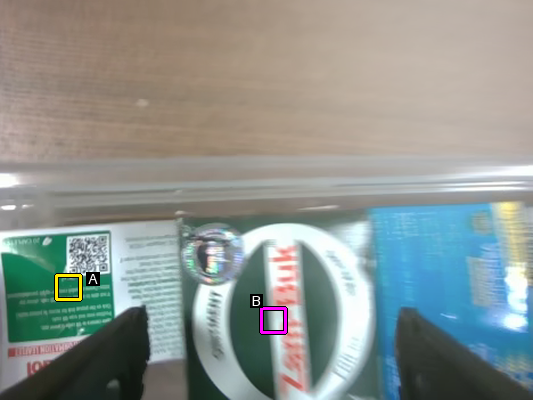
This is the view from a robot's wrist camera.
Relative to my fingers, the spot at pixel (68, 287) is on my left.
